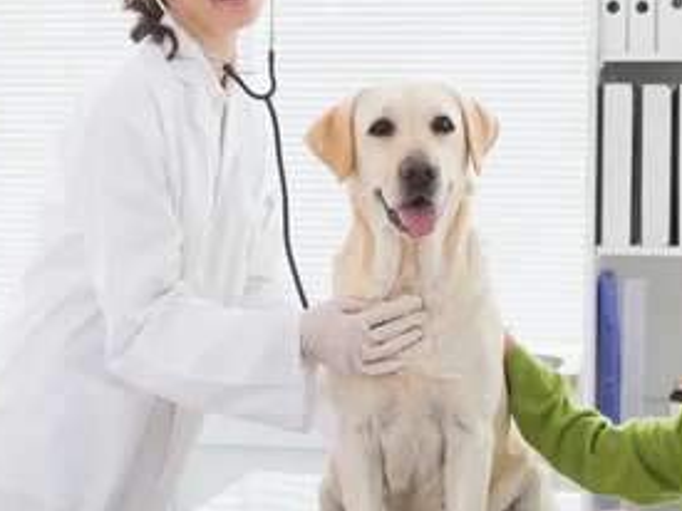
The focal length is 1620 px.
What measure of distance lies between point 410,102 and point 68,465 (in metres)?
0.70

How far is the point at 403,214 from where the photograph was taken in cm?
157

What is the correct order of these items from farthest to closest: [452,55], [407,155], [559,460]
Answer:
[452,55], [559,460], [407,155]

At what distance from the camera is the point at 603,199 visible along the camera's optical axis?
3.08 meters

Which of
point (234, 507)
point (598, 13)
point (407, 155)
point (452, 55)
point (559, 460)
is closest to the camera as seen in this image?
point (407, 155)

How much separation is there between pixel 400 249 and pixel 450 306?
8 cm

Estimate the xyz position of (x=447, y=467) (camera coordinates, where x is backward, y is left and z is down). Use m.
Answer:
(-1.63, -0.11, 0.21)

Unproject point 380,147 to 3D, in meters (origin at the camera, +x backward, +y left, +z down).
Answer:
(-1.60, -0.04, -0.11)

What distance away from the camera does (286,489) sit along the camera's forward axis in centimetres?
233

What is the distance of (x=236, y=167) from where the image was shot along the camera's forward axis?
80.9 inches

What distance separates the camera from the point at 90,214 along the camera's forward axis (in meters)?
1.83

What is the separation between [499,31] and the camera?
12.1 feet

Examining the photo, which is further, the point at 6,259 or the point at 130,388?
the point at 6,259

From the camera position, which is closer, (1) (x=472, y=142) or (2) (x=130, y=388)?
(1) (x=472, y=142)

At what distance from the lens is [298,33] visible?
3741 mm

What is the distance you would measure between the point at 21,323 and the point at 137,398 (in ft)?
0.60

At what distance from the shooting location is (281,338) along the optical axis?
1.73 m

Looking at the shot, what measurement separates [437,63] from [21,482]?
1.95 meters

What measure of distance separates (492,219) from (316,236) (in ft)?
1.34

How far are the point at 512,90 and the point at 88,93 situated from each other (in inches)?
75.6

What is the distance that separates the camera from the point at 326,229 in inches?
148

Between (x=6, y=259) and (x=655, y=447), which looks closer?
(x=655, y=447)

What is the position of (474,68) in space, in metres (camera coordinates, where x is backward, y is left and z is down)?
(-3.69, -0.31, -0.43)
